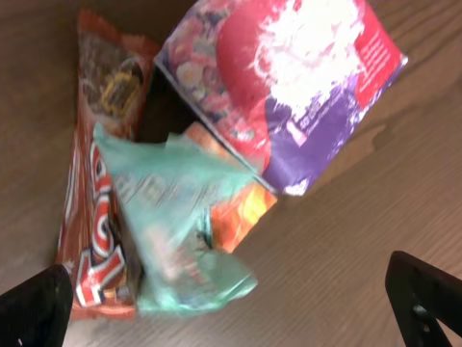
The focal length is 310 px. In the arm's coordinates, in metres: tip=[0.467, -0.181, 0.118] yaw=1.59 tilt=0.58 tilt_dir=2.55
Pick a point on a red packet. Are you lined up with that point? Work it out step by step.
Red packet: at (98, 255)
Going straight down, the gripper lands at: (157, 231)
Gap right in the picture ≈ -0.036 m
Gap up in the picture ≈ -0.006 m
Picture right, in the arm's axes = (cos(yaw), sin(yaw)) = (cos(1.59), sin(1.59)) = (-0.019, 1.000)
Picture up, in the arm's axes = (-sin(yaw), cos(yaw)) = (-1.000, -0.019)
Move = gap right × picture right + gap up × picture up = -0.036 × (-0.019, 1.000) + (-0.006) × (-1.000, -0.019) = (0.007, -0.036) m
New position = tip + move = (0.467, -0.181) + (0.007, -0.036) = (0.474, -0.217) m
Distance to move = √(0.007² + (-0.036)²) = 0.037 m
Lined up (within 0.02 m)? 0.037 ≥ 0.02, so no
